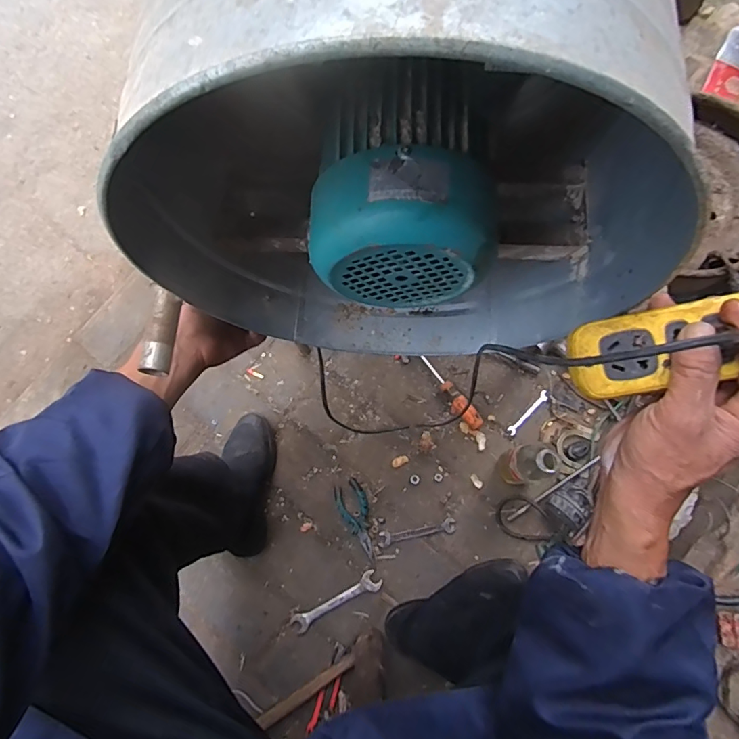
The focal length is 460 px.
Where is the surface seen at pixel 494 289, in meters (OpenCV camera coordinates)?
(0.139, -0.089, 0.517)

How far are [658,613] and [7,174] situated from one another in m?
1.862

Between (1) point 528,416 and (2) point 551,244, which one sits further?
(1) point 528,416

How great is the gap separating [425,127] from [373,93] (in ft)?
0.145

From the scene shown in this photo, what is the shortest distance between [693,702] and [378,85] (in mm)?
454

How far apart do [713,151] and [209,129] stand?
1008 mm

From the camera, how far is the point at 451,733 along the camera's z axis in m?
0.408

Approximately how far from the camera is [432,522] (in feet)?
2.879

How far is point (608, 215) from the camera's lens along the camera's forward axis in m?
0.411

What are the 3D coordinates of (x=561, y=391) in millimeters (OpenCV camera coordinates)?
(385, 44, 931)

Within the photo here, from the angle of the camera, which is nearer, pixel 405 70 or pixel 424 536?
pixel 405 70

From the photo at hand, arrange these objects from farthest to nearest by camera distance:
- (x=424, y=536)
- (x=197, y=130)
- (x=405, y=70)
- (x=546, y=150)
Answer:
(x=424, y=536), (x=546, y=150), (x=197, y=130), (x=405, y=70)

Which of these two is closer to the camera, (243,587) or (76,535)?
(76,535)

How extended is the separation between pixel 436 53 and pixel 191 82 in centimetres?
9.5

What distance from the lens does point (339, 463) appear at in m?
0.924

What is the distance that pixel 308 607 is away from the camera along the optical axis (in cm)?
86.1

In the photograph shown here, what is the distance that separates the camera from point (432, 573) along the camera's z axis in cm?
85.6

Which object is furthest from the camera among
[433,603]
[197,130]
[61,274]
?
[61,274]

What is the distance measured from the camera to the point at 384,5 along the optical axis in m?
0.166

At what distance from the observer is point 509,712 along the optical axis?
0.359m

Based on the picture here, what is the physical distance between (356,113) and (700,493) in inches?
34.73

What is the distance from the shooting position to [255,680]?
84.1 cm

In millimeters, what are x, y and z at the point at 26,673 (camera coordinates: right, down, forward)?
(-234, 207, 316)
